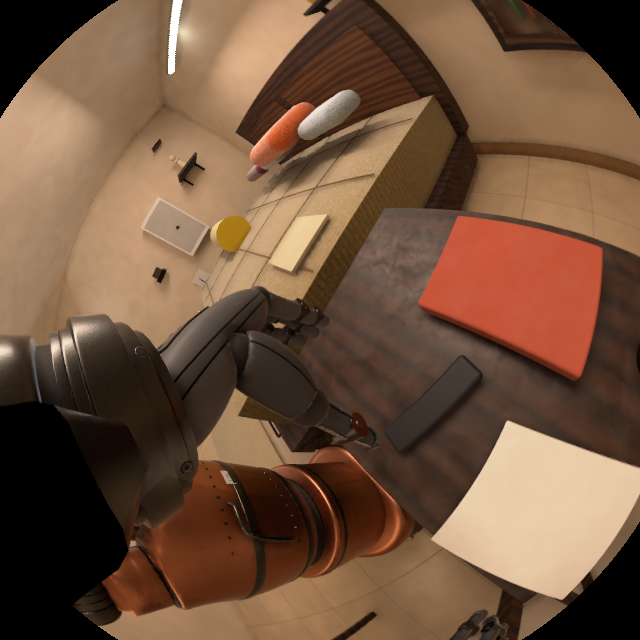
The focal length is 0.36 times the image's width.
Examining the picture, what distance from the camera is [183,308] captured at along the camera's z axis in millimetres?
3082

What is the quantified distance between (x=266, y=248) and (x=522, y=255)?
116.6 centimetres

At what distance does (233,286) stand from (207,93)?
2.464 metres

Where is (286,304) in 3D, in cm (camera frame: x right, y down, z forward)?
(-2.0, -0.9, 13.6)

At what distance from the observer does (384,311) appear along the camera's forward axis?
0.428m

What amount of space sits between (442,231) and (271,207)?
1465 mm

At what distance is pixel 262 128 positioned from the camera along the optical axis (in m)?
1.667

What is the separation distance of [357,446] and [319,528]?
11.85 inches

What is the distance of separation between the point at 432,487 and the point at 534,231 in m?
0.412

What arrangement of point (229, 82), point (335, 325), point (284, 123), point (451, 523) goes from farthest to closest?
point (229, 82), point (284, 123), point (335, 325), point (451, 523)

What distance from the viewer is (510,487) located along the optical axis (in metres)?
0.155

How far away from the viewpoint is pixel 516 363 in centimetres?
22.4

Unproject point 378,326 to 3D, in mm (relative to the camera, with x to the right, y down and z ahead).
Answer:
(112, 12, 425)

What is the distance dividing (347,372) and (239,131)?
2.826 metres

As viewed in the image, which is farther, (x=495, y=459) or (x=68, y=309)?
(x=68, y=309)

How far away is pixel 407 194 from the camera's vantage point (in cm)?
80.9

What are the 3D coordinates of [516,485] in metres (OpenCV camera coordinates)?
(0.242, 0.203, 0.150)

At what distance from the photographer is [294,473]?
543 millimetres

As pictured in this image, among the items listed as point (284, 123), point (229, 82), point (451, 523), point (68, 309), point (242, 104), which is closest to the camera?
point (451, 523)

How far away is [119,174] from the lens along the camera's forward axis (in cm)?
182.3

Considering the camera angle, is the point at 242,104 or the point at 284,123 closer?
the point at 284,123

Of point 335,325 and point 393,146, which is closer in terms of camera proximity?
point 335,325

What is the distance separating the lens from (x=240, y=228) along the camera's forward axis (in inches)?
64.93
